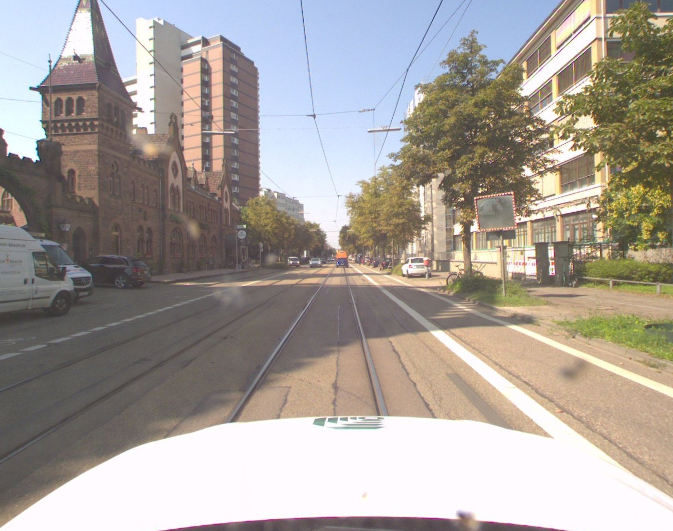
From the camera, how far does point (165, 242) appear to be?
35617 mm

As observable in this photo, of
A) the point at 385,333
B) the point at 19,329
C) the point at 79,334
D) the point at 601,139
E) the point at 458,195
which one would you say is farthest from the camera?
the point at 458,195

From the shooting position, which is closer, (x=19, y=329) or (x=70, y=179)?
(x=19, y=329)

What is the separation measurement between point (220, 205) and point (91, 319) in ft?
138

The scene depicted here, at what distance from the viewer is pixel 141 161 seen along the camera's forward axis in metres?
32.4

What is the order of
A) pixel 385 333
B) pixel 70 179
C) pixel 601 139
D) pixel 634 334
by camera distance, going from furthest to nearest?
pixel 70 179, pixel 385 333, pixel 634 334, pixel 601 139

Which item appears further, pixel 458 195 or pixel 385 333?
pixel 458 195

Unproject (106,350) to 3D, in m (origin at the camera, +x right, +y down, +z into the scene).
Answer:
(-3.94, 1.44, 7.60)

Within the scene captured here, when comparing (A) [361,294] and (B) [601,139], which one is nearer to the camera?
(B) [601,139]

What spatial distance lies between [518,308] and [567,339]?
4.07m

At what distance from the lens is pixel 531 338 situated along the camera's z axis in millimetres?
7934

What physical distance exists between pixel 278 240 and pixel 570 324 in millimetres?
64076

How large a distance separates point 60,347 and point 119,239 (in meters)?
22.9

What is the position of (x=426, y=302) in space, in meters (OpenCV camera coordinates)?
(2.98, 1.18, 14.43)

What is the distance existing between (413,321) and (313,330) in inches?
97.8

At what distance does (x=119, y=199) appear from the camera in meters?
28.7

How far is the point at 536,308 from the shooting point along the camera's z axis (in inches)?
463

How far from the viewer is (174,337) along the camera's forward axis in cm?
873

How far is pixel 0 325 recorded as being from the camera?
37.2 feet

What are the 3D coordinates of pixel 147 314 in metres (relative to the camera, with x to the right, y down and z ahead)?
(-5.44, 1.38, 12.74)

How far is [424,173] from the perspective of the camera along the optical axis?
1700 centimetres

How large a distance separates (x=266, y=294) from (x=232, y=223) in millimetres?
40966

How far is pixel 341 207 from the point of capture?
54.5m
